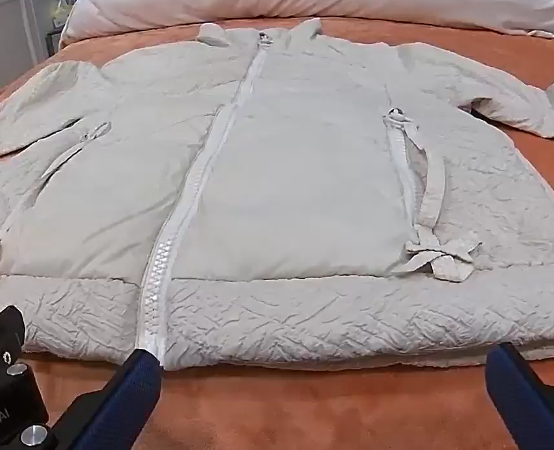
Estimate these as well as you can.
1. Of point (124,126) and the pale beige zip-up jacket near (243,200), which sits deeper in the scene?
Point (124,126) is further.
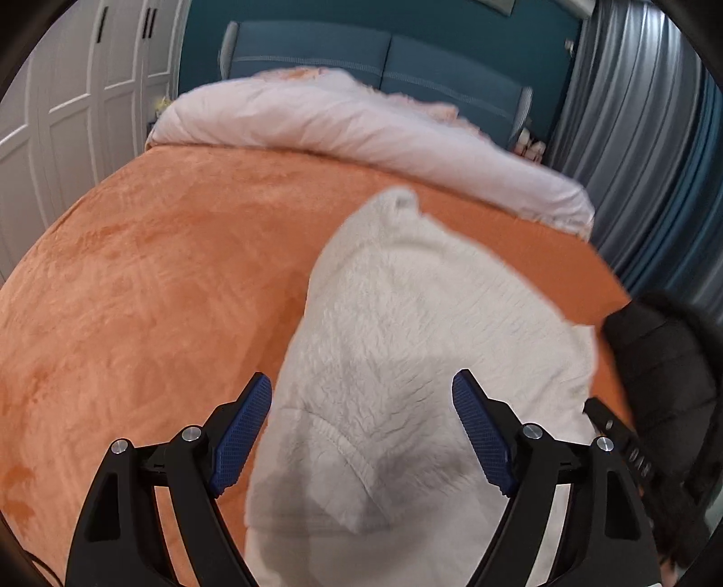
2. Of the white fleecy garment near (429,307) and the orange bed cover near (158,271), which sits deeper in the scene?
The orange bed cover is further.
